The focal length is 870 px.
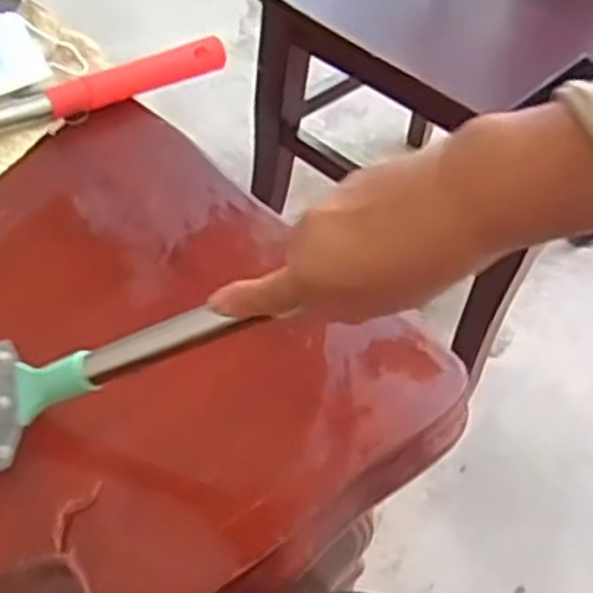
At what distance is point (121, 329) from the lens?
61.3cm

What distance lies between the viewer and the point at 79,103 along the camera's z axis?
74.3 cm

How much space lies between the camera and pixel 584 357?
4.124ft

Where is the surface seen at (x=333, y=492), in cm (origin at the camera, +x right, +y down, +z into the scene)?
(2.4, 12.8, 56.6)

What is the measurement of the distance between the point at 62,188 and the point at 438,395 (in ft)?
1.103

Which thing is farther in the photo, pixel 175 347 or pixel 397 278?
pixel 175 347

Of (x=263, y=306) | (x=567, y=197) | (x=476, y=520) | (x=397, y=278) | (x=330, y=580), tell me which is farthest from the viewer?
(x=476, y=520)

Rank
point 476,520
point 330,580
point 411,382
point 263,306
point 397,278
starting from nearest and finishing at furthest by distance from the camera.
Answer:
point 397,278, point 263,306, point 411,382, point 330,580, point 476,520

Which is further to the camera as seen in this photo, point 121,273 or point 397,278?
point 121,273

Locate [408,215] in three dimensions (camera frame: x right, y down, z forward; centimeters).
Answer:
(4.8, -3.5, 39.1)

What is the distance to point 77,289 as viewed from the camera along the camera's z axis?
623mm

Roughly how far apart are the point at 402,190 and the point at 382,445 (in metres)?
0.242

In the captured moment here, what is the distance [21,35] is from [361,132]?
891 mm

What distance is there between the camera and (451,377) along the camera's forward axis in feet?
2.061

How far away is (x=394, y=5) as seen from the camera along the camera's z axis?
1070mm

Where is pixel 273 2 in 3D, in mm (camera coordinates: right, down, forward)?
(-28, -330, 997)

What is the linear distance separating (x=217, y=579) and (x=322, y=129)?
116.5 centimetres

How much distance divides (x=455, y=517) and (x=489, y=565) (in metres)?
0.066

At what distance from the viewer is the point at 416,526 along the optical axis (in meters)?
1.043

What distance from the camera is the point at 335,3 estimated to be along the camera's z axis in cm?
103.5

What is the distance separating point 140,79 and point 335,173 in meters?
0.389

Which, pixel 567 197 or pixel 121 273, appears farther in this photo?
pixel 121 273

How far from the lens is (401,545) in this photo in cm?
102.7
